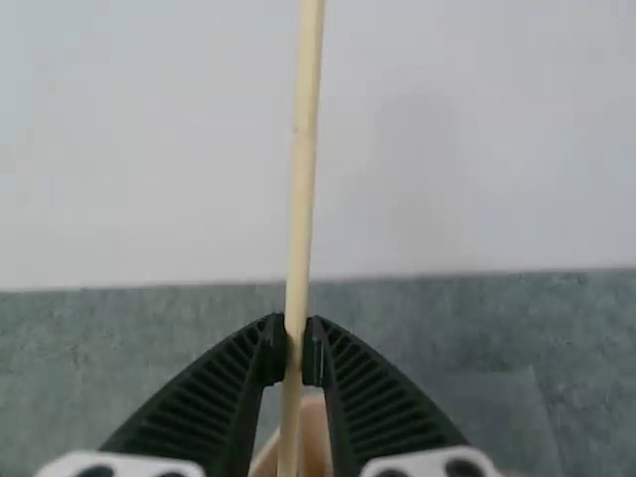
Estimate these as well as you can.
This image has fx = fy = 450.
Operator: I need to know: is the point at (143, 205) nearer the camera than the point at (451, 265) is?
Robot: yes
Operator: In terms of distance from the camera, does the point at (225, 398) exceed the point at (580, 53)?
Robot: no
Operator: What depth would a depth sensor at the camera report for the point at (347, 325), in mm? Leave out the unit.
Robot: 436
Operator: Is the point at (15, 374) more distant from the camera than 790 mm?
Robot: no
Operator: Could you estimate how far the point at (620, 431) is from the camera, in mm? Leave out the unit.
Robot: 371
